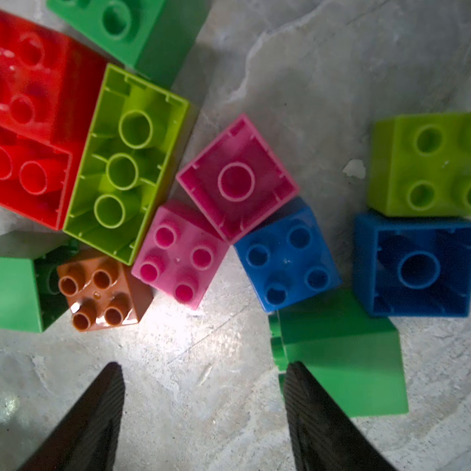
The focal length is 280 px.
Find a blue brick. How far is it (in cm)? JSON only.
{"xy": [413, 255], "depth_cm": 9.8}
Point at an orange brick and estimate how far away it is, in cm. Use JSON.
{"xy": [108, 296], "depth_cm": 12.6}
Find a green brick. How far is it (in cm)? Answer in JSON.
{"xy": [436, 154], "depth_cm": 9.3}
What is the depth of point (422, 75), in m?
0.11
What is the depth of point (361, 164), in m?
0.12
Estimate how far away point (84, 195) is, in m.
0.12
